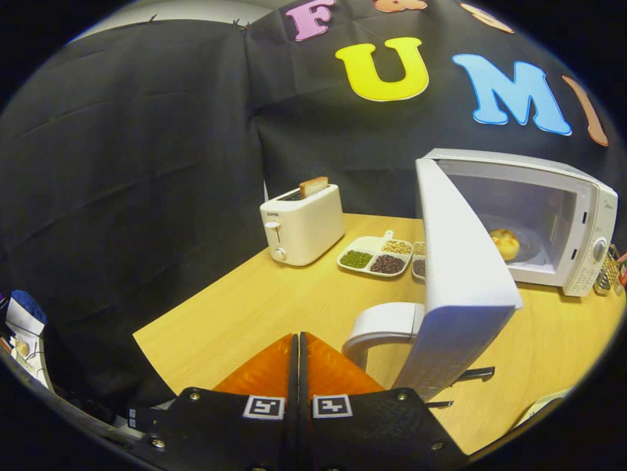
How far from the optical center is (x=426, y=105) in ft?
1.77

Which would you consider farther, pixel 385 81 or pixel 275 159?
pixel 275 159

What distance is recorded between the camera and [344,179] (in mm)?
830

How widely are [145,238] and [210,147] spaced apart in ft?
1.45

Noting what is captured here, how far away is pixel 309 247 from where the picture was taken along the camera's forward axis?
0.53m

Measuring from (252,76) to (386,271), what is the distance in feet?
3.39

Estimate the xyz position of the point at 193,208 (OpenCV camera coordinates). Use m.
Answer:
(-0.427, -0.112, 0.742)

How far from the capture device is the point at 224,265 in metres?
0.89

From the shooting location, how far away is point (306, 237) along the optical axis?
51.9cm

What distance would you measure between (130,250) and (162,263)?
0.425 ft

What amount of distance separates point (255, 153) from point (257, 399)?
3.257 feet

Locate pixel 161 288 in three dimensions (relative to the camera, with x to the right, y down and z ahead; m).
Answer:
(-0.541, 0.211, 0.676)

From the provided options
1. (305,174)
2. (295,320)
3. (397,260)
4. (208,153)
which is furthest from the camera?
(305,174)

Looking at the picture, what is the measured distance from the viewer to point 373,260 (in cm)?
50.2

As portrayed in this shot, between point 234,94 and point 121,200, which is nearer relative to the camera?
point 121,200

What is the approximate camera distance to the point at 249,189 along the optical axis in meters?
0.92

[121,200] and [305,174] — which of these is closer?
[121,200]

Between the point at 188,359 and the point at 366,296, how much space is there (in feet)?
1.14

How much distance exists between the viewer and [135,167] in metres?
0.54

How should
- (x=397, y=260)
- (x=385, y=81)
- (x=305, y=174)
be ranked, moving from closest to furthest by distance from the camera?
(x=397, y=260)
(x=385, y=81)
(x=305, y=174)

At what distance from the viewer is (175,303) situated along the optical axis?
0.72m

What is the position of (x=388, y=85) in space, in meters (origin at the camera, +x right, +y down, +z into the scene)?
(0.251, -0.560, 0.572)

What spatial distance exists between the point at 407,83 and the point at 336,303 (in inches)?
29.62
